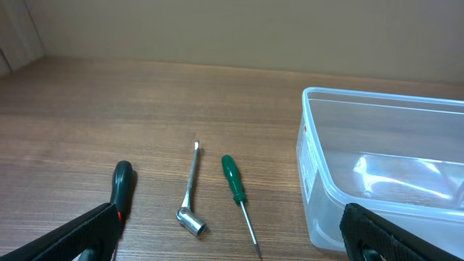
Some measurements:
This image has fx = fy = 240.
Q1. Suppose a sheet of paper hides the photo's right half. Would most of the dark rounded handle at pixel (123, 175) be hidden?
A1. no

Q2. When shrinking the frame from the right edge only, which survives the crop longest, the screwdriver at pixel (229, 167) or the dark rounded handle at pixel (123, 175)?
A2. the dark rounded handle

